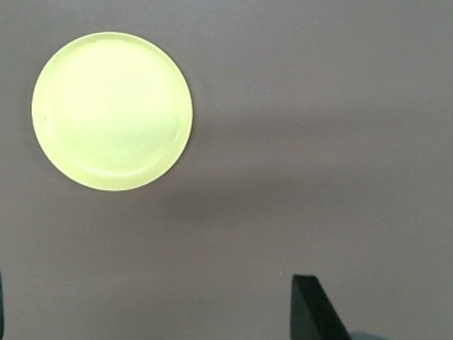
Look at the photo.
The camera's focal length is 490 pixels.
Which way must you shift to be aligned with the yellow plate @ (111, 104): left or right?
left
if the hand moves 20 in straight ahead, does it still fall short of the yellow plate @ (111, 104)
no
